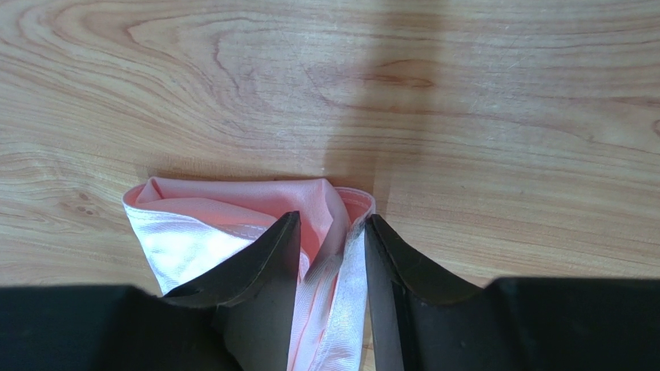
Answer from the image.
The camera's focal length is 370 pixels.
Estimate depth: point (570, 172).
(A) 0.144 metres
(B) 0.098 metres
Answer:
A
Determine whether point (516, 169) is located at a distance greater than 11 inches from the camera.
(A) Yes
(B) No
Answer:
B
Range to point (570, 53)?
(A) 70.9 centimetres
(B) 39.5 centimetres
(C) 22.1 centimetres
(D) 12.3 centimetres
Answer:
D
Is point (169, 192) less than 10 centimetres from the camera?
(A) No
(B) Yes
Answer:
A
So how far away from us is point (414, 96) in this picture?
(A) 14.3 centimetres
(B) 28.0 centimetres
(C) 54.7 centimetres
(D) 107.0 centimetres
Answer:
A
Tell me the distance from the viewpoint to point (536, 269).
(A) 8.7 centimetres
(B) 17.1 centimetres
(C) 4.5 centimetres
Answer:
B
